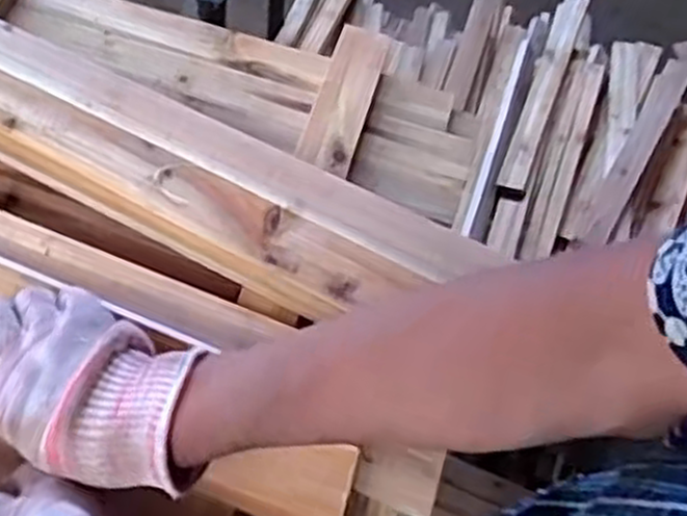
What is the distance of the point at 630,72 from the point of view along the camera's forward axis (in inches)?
57.01

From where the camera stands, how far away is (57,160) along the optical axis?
1.813 feet

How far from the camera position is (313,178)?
57.0cm

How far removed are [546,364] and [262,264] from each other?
0.22 metres

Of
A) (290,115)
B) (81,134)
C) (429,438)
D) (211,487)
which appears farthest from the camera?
(290,115)

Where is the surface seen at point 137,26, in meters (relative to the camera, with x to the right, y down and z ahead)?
(-0.181, -0.204, 0.680)

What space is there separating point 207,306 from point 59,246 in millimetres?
109

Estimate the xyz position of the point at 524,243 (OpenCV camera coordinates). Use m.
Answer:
(0.257, -0.029, 1.286)

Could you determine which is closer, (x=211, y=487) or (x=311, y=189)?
(x=211, y=487)

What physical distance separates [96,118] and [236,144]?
0.344 ft

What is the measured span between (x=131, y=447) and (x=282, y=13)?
3.676 feet

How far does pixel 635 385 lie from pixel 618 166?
1.05 m

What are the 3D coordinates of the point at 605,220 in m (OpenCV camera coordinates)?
(0.377, -0.066, 1.310)

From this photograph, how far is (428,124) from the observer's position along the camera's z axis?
2.229 ft

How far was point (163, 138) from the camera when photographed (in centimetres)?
56.7

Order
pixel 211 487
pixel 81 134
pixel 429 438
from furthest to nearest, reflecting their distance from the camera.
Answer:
pixel 81 134
pixel 211 487
pixel 429 438

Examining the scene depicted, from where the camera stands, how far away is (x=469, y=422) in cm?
39.2

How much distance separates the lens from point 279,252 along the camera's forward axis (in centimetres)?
54.3

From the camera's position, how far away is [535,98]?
1415 mm

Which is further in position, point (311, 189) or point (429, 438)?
point (311, 189)

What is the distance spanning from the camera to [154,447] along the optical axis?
0.41 metres

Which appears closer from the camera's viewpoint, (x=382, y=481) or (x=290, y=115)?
(x=382, y=481)

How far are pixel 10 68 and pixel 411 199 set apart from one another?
0.32 m
